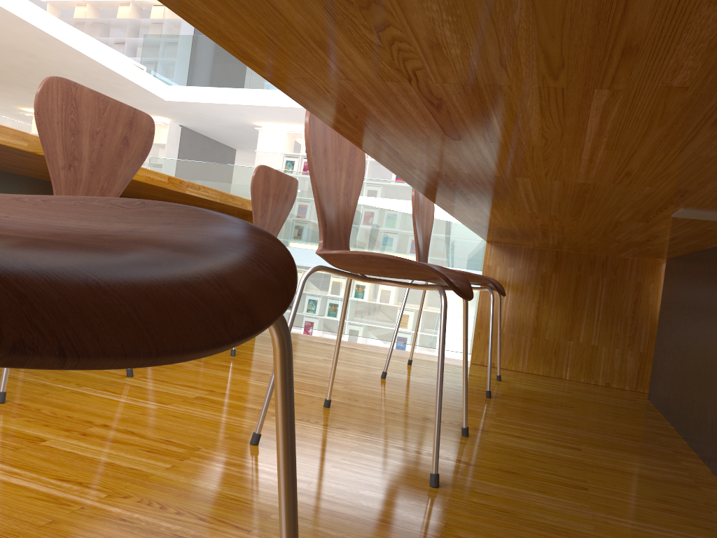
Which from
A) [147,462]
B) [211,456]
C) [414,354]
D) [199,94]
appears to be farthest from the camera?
[199,94]

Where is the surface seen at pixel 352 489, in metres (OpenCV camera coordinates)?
(-0.01, 0.37, 1.05)

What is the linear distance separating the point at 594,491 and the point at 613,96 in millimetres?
903

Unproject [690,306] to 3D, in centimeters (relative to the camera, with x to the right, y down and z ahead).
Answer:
(103, 12, 194)

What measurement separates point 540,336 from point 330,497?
1933mm

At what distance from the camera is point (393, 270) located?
47.3 inches

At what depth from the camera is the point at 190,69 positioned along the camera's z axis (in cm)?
883

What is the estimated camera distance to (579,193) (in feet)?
3.70

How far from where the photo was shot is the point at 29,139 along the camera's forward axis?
63.8 inches

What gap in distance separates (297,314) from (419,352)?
6.15m

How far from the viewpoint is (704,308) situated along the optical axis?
5.76 feet

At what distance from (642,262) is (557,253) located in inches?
13.5

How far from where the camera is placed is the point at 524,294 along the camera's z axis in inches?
109

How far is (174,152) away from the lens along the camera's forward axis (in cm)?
1042

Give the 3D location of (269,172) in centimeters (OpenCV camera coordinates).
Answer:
(-33, -35, 229)

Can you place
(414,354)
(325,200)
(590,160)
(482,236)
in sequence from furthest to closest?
(414,354), (482,236), (325,200), (590,160)

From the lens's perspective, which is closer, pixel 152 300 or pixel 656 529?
pixel 152 300

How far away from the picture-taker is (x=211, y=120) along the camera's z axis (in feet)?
32.2

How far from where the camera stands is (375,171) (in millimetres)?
11404

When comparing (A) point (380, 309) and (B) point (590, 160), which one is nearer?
(B) point (590, 160)

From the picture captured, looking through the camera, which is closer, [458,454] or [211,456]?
[211,456]

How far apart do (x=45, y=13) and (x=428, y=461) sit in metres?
7.42

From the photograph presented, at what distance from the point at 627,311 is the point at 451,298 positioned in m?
0.76
